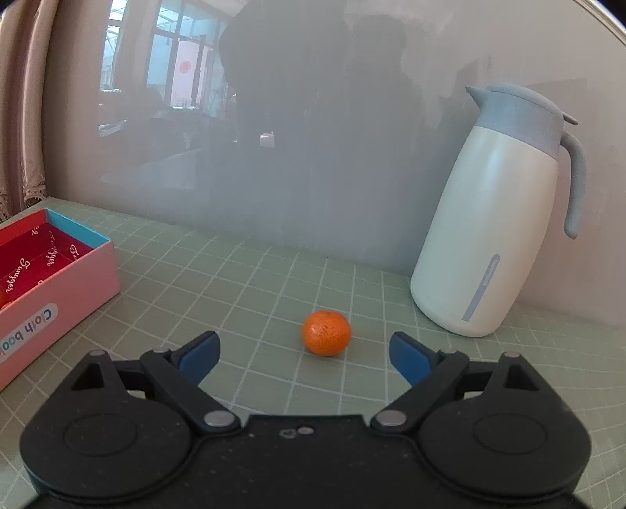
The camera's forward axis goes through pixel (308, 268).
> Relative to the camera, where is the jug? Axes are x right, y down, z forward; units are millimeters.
(176, -47, 234)
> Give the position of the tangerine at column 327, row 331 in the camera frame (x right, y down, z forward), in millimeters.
(16, 52, 226)
